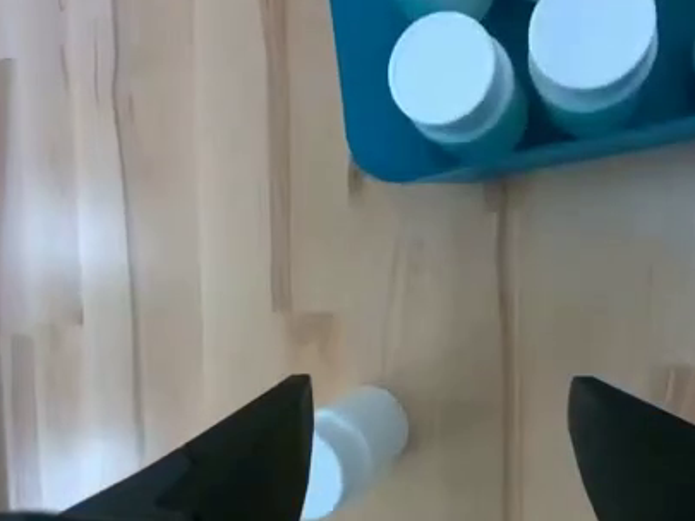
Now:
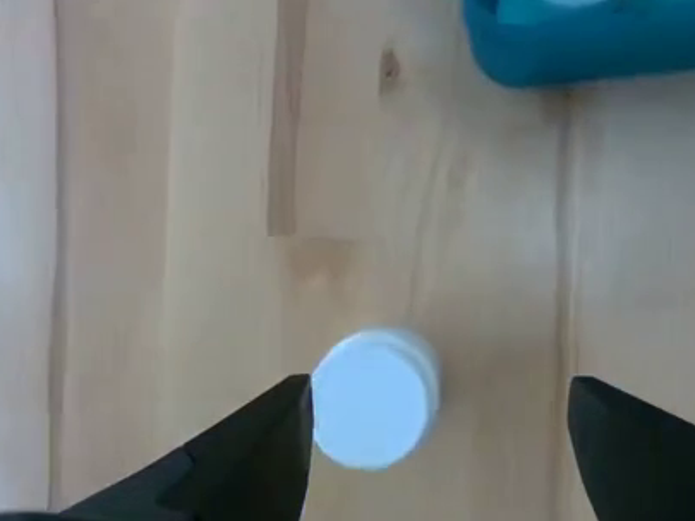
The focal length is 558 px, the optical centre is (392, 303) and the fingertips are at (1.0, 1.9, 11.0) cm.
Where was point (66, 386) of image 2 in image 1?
[146, 424]
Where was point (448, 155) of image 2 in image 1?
[407, 242]
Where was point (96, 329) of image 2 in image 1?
[162, 383]
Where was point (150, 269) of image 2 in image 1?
[194, 339]
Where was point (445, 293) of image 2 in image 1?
[409, 355]
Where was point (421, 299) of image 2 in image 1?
[390, 359]
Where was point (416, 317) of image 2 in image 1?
[387, 375]
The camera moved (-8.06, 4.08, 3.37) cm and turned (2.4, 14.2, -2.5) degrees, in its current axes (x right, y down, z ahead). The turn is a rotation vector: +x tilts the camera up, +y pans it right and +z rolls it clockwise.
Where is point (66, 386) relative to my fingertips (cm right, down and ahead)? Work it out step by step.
Match in image 1: (146, 424)
Lens distortion: small
With the camera's turn undone = (146, 424) rotated by (-2.4, -14.2, 2.5) degrees = (-55, 455)
Parallax in x = -55 − 66 = -121 px
Pixels from centre = -55 − 392 = -447 px
Depth = (focal length × move right − pixels from centre × move ahead) / parallax = (558 × (-8.06) − (-447) × 3.37) / (-121) = (-4497.48 − (-1506.39)) / (-121) = -2991.09 / (-121) = 24.7 cm
Right of the camera ≈ -14.6 cm
Down from the camera ≈ 3.7 cm
Offset = (right, down, depth) − fingertips = (-14.6, 3.7, 24.7) − (1.0, 1.9, 11.0) = (-15.6, 1.8, 13.7) cm
Between the fingers? no
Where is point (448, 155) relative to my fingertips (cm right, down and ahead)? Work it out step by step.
Match in image 1: (407, 242)
Lens distortion: small
With the camera's turn undone = (407, 242) rotated by (-2.4, -14.2, 2.5) degrees = (269, 262)
Parallax in x = 269 − 448 = -179 px
Pixels from centre = 269 − 392 = -123 px
Depth = (focal length × move right − pixels from centre × move ahead) / parallax = (558 × (-8.06) − (-123) × 3.37) / (-179) = (-4497.48 − (-414.51)) / (-179) = -4082.97 / (-179) = 22.8 cm
Right of the camera = (x − centre x) × depth / focal length = (448 − 392) × 22.8 / 558 = 2.3 cm
Down from the camera = (y − centre y) × depth / focal length = (155 − 303) × 22.8 / 558 = -6.0 cm
Offset = (right, down, depth) − fingertips = (2.3, -6.0, 22.8) − (1.0, 1.9, 11.0) = (1.3, -7.9, 11.8) cm
Between the fingers? no
